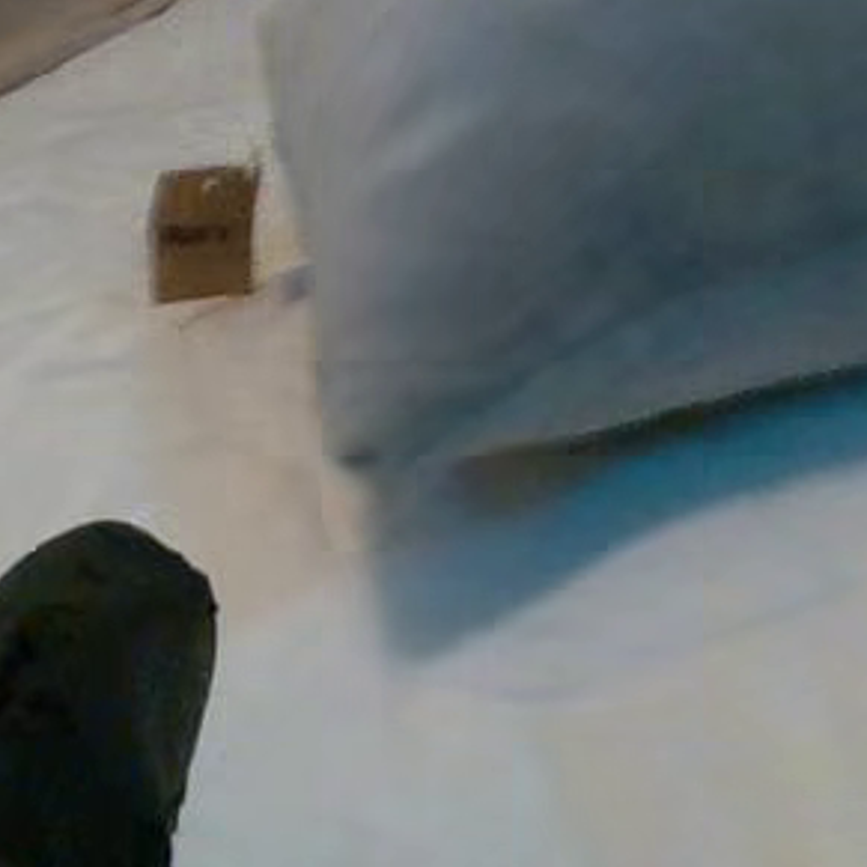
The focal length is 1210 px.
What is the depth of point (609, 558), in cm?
29.4
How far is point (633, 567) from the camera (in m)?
0.29
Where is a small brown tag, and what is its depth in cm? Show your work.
Pixel: (201, 230)
Edge pixels: (204, 168), (204, 299)
Size in the image = 299 - 168 = 131 px
Actual size ~ 4.7 cm
Depth = focal length * actual size / size in the image = 1210 * 4.7 / 131 = 43.4 cm
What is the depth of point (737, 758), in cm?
25.0
